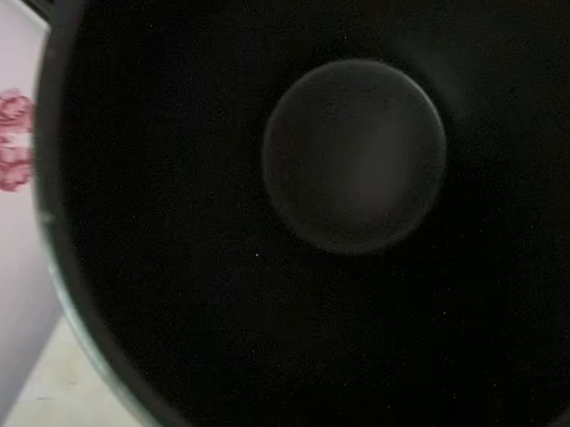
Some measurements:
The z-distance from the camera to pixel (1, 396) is 78 centimeters.
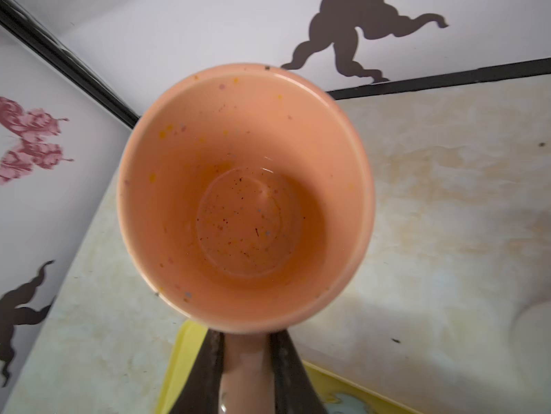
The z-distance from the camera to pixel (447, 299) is 26 centimeters.
